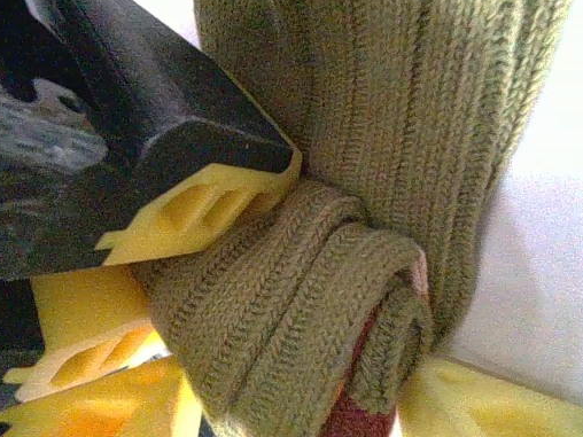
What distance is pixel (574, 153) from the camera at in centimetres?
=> Around 6.3 cm.
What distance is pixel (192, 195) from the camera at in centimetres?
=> Around 6.9 cm.
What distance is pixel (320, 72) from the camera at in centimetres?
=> Around 8.3 cm.
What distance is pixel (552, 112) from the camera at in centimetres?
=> Around 6.3 cm.
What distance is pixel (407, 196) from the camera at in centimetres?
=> Around 7.9 cm.
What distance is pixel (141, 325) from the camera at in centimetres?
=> Around 8.6 cm.
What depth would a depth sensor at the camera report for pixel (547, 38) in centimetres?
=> Around 6.0 cm.
